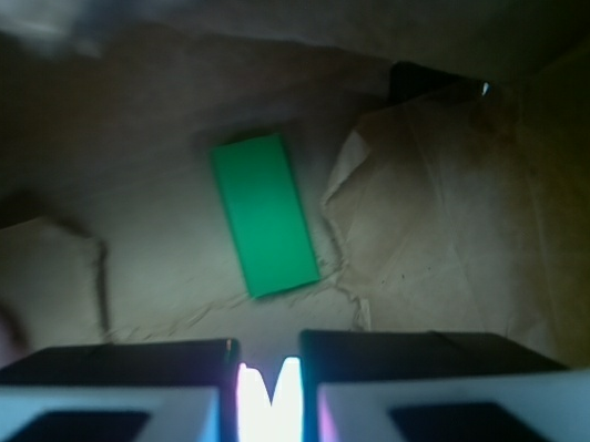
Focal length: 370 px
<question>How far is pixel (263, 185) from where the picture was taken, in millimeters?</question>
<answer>157</answer>
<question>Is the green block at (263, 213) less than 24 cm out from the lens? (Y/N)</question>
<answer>Y</answer>
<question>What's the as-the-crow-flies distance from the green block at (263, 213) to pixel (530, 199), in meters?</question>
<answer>0.105</answer>
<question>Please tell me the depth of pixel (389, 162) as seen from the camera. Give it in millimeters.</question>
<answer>169</answer>
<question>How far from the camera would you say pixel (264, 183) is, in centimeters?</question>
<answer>15.7</answer>
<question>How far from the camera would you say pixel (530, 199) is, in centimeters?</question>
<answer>14.5</answer>
